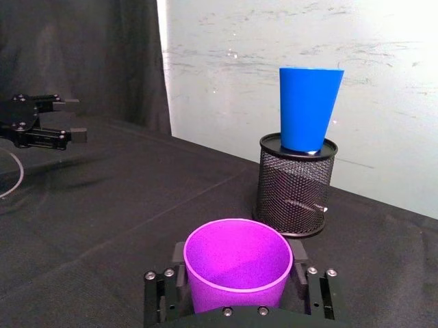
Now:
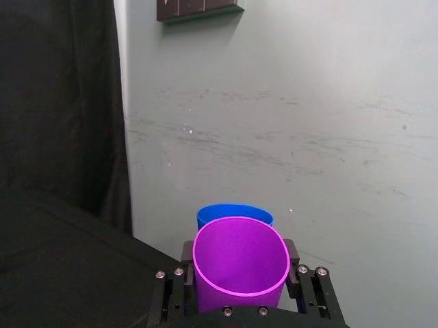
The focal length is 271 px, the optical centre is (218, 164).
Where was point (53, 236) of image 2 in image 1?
[129, 142]
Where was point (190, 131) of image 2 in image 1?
[235, 56]
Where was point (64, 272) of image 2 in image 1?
[147, 160]
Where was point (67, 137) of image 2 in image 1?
[121, 68]
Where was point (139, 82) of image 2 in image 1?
[182, 12]
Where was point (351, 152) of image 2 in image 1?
[399, 56]
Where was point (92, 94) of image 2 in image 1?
[140, 26]
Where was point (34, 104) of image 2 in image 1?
[92, 35]
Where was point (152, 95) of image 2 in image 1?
[196, 24]
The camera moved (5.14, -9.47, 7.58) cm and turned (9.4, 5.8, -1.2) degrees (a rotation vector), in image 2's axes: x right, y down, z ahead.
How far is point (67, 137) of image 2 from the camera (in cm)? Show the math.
Same point in image 1: (121, 68)
Lens distortion: small
Corrected for the turn = (121, 68) rotated by (-9.4, -5.8, 1.2) degrees = (96, 111)
Parallax in x = 96 − 67 = 29 px
Pixels from centre = 96 − 218 = -122 px
Depth = (focal length × move right − pixels from centre × move ahead) / parallax = (271 × 5.14 − (-122) × 7.58) / 29 = (1392.94 − (-924.76)) / 29 = 2317.7 / 29 = 79.9 cm
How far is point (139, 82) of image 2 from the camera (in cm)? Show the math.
Same point in image 1: (182, 12)
Lens distortion: small
Corrected for the turn = (182, 12) rotated by (-9.4, -5.8, 1.2) degrees = (160, 63)
Parallax in x = 160 − 139 = 21 px
Pixels from centre = 160 − 218 = -58 px
Depth = (focal length × move right − pixels from centre × move ahead) / parallax = (271 × 5.14 − (-58) × 7.58) / 21 = (1392.94 − (-439.64)) / 21 = 1832.58 / 21 = 87.3 cm
